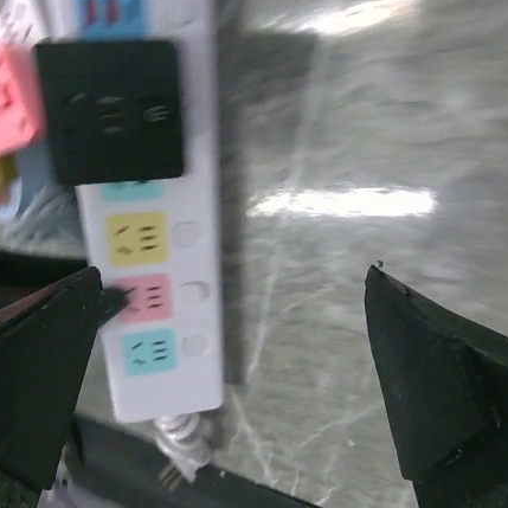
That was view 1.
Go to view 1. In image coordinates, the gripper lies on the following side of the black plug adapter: right.
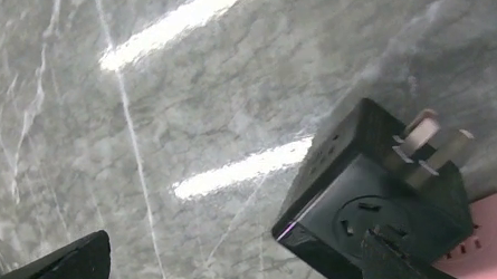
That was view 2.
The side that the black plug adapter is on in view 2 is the right.
